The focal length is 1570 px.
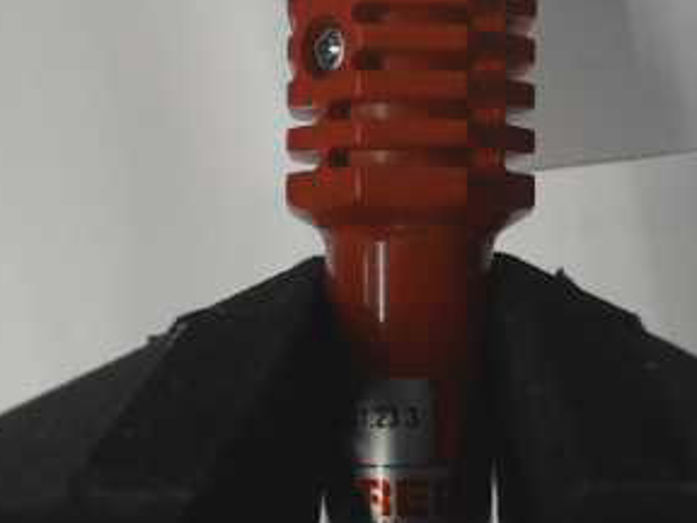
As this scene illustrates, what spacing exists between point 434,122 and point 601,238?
0.240 ft

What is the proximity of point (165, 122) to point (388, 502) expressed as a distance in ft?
0.270

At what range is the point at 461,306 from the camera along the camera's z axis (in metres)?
0.147

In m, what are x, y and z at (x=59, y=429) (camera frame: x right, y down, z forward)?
(-0.018, 0.010, 0.097)

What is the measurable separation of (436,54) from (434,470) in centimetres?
3.8

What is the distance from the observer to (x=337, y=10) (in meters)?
0.147

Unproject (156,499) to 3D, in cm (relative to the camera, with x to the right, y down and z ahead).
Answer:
(-1.0, 1.2, 8.3)

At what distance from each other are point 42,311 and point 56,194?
0.64 inches

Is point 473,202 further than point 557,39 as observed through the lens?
No

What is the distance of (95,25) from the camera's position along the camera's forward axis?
20.7cm

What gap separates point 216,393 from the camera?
0.345 ft

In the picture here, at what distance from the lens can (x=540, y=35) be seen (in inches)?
7.43

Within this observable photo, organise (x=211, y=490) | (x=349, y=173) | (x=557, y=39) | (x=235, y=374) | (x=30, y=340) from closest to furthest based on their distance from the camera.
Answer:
(x=211, y=490), (x=235, y=374), (x=349, y=173), (x=557, y=39), (x=30, y=340)

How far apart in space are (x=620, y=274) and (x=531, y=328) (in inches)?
3.61

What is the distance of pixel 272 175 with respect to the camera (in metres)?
0.210

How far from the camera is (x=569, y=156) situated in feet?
0.630

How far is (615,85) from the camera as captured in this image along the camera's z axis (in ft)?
0.623

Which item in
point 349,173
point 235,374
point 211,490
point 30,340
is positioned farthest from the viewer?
point 30,340

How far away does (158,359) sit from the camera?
0.114 metres

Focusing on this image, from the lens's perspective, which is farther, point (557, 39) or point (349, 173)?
point (557, 39)

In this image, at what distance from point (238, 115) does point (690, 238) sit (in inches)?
2.48

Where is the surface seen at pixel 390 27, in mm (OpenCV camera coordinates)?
(4, -21, 144)

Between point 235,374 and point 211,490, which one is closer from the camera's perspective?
point 211,490
